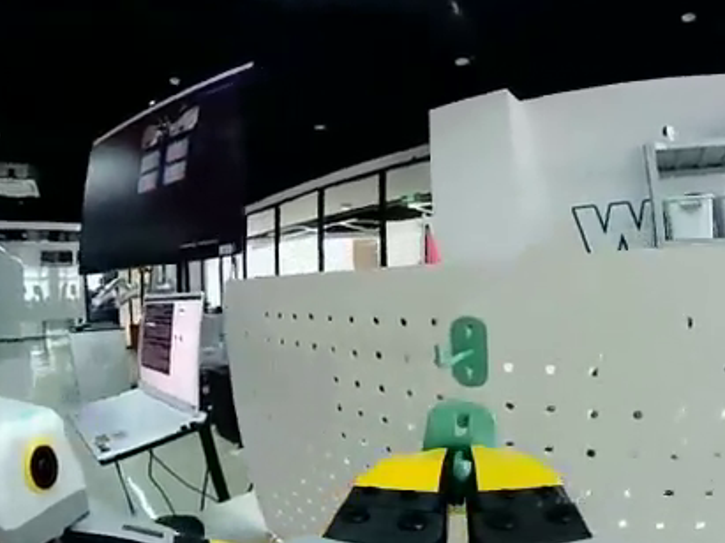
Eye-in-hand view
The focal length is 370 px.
Q: The green hook @ (463, 425) nearer to the lens than the spot at pixel (632, 177)? Write 1 for yes and 0 for no.
A: 1
Q: Need to know the nearer one: the spot at pixel (671, 305) or the spot at pixel (441, 32). Answer in a sentence.
A: Looking at the spot at pixel (671, 305) and the spot at pixel (441, 32), the camera sits closer to the spot at pixel (671, 305).
Q: Does the spot at pixel (187, 357) fall at a range of less than 30 centimeters from the camera? Write 1 for yes and 0 for no.
A: 0
